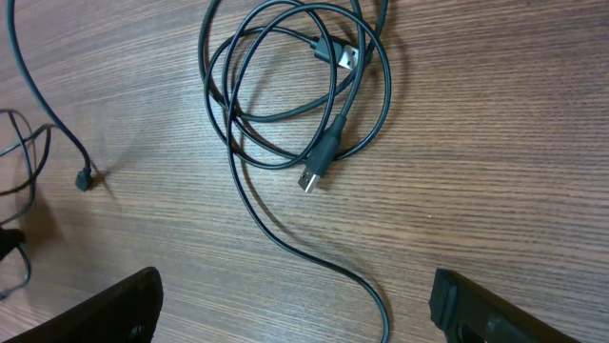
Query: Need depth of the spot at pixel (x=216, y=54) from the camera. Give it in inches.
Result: Approximately 8.6 inches
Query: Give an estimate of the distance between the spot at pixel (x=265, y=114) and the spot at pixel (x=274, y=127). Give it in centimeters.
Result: Approximately 1.1 centimeters
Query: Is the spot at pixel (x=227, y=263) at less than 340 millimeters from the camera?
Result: Yep
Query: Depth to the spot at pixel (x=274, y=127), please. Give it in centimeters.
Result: Approximately 20.8 centimeters
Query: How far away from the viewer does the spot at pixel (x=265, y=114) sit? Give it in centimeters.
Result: Approximately 21.1 centimeters
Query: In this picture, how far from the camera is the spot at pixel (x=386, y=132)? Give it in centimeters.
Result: Approximately 17.8 centimeters
